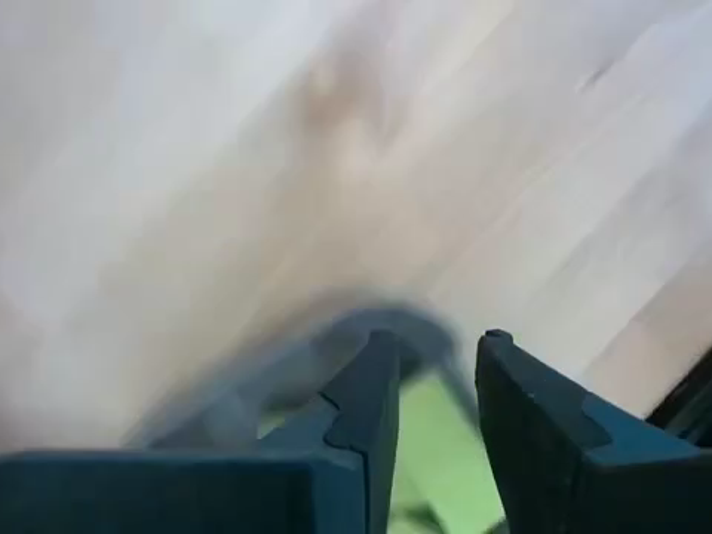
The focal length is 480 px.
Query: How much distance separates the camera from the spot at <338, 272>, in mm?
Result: 201 millimeters
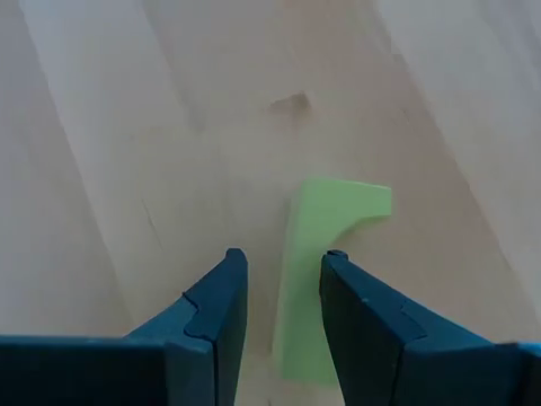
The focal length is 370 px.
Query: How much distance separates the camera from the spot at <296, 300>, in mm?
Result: 132 millimeters
